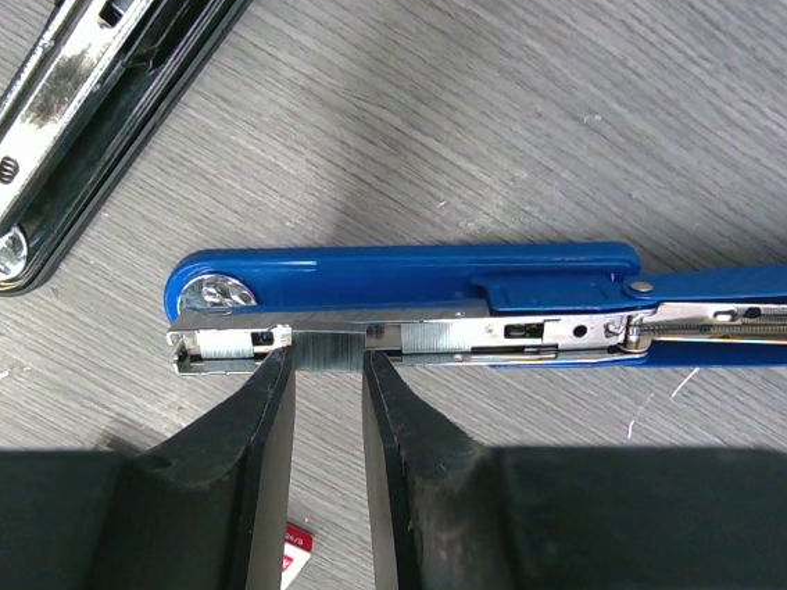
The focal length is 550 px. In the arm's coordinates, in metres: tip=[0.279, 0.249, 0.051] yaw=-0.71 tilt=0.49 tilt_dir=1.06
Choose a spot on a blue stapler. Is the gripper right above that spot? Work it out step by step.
Blue stapler: at (553, 304)
Where the gripper would land: (329, 358)
Gap right in the picture ≈ 0.062 m
Gap up in the picture ≈ 0.012 m
Picture right, in the arm's axes = (cos(yaw), sin(yaw)) = (cos(-0.71), sin(-0.71)) = (0.758, -0.652)
Picture up, in the arm's axes = (-sin(yaw), cos(yaw)) = (0.652, 0.758)
Move = gap right * picture right + gap up * picture up = 0.062 * (0.758, -0.652) + 0.012 * (0.652, 0.758) = (0.055, -0.031) m
Goal = tip + move = (0.279, 0.249) + (0.055, -0.031) = (0.334, 0.218) m
Distance to move = sqrt(0.055^2 + (-0.031)^2) = 0.063 m
Lined up (within 0.02 m)? 0.063 >= 0.02, so no
